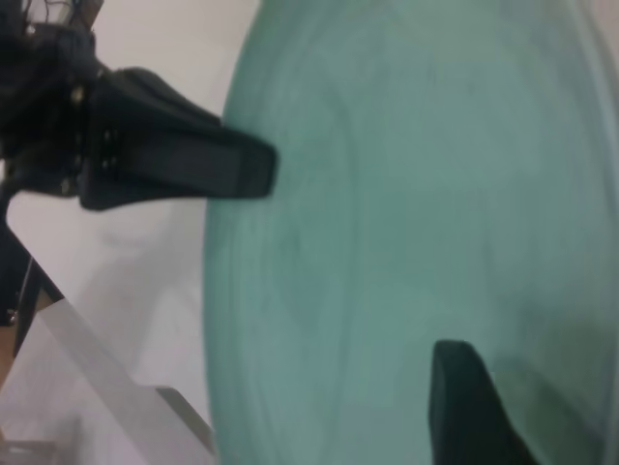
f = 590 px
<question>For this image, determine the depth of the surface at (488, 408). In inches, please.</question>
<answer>3.8 inches.</answer>
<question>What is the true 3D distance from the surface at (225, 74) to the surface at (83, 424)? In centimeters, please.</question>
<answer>33.3 centimeters.</answer>
